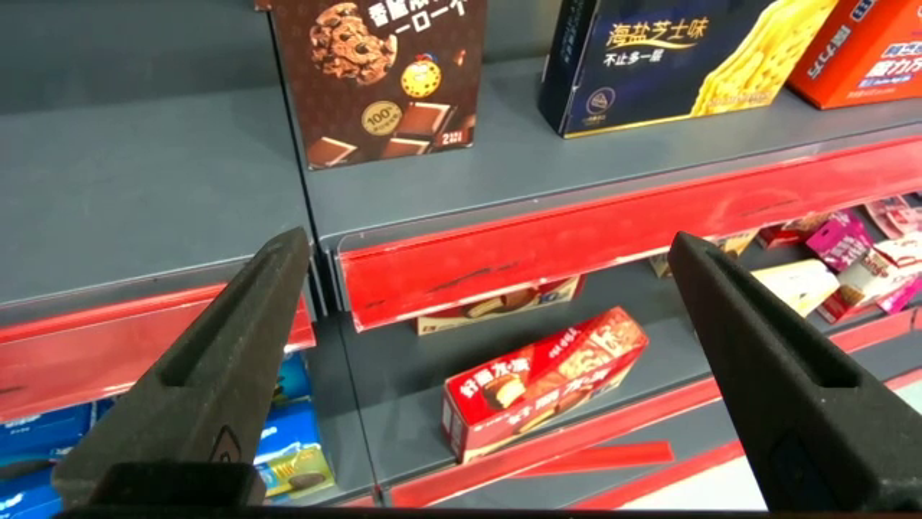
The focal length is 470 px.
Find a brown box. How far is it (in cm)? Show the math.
Position in the image: (382, 56)
Opposite edges: (288, 85), (477, 85)
Span in pixels = 477 - 288 = 189 px
Actual span: about 8.0 cm
Distance from the camera = focal length * actual span / span in pixels = 470 * 8.0 / 189 = 19.9 cm
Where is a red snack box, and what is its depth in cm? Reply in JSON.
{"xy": [507, 395], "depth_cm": 46.5}
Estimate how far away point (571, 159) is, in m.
0.23
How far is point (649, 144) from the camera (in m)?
0.24
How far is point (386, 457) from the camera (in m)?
0.52
